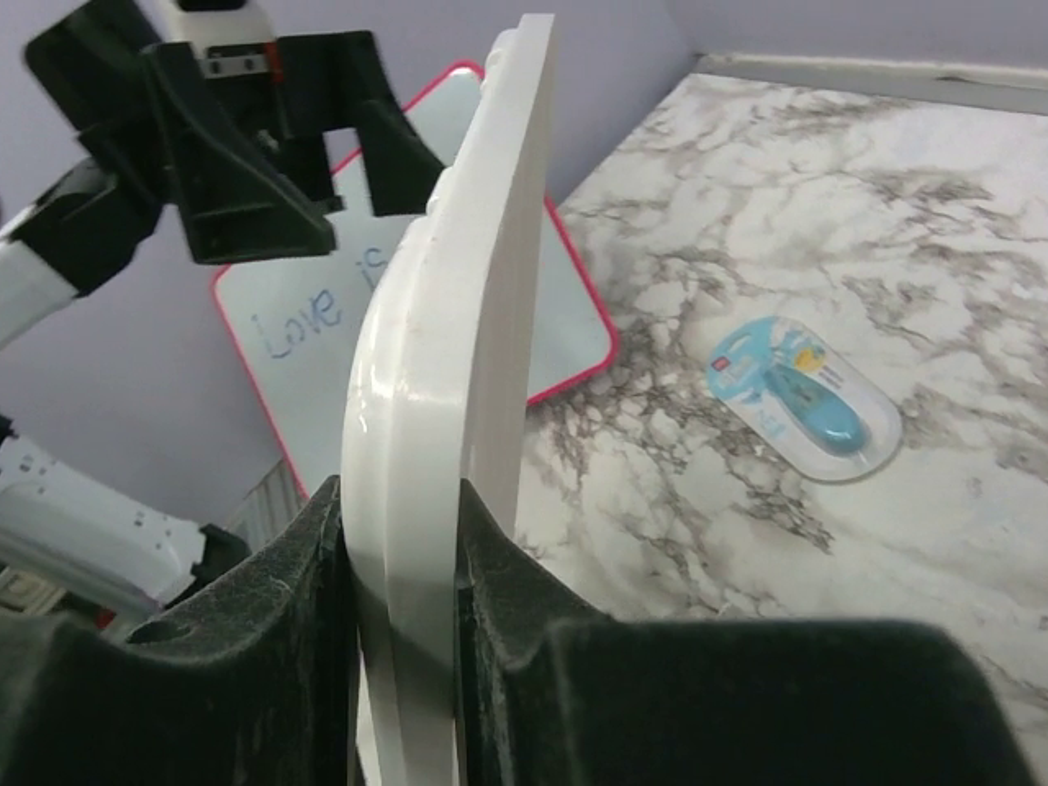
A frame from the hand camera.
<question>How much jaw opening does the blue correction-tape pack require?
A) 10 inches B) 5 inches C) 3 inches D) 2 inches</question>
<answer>C)</answer>
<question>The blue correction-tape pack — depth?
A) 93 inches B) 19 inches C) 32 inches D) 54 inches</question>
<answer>B)</answer>
